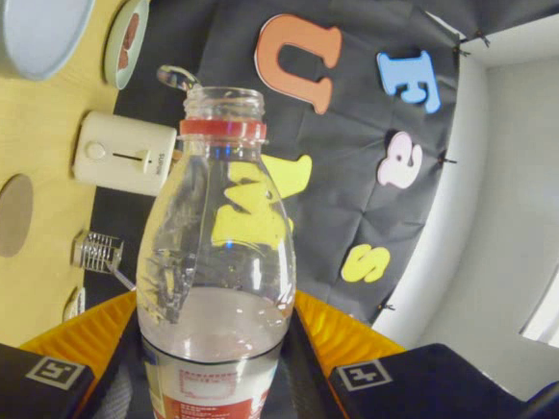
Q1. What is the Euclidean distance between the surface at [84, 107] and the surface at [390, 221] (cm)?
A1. about 124.2 cm

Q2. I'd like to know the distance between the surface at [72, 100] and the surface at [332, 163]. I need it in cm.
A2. about 86.2 cm

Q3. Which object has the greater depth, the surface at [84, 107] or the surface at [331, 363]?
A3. the surface at [84, 107]

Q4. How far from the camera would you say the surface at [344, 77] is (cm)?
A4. about 96.8 cm

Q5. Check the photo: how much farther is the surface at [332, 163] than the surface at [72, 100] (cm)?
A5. about 72.5 cm

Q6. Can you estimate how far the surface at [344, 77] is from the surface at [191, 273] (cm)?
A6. about 105.0 cm

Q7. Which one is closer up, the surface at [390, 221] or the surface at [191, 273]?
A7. the surface at [191, 273]

